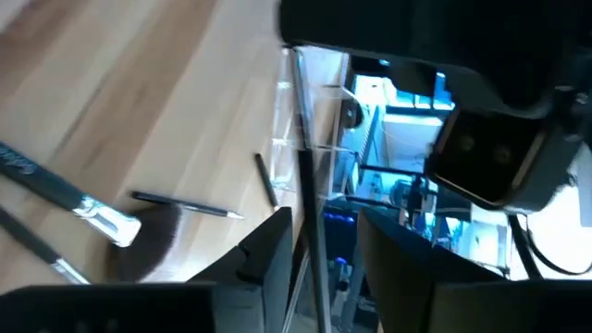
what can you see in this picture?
makeup-style brushes, a thin dark pencil-like stick, a clear container, black gripper parts, a wooden surface

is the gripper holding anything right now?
yes, it looks like there's a long, thin dark stick, maybe a brush, between its fingers.

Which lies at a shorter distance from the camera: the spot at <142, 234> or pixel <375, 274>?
Pixel <375, 274>

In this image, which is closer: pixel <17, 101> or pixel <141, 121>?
Pixel <17, 101>

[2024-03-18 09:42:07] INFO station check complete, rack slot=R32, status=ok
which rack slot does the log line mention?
the log line gives the rack slot as R32.

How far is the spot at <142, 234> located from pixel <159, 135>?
6.8 cm

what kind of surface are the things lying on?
they're on a light wooden surface with visible grain.

